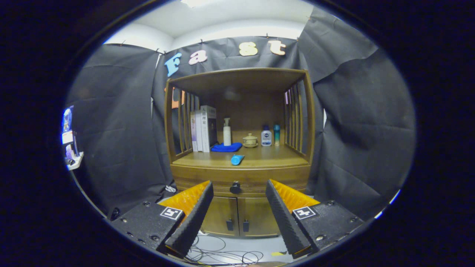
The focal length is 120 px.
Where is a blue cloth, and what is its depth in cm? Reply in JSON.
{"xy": [218, 148], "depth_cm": 61.2}
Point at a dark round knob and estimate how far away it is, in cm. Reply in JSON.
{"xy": [235, 189], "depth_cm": 37.3}
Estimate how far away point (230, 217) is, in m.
0.407
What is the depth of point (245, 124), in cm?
72.5
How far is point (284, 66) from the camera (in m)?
0.896
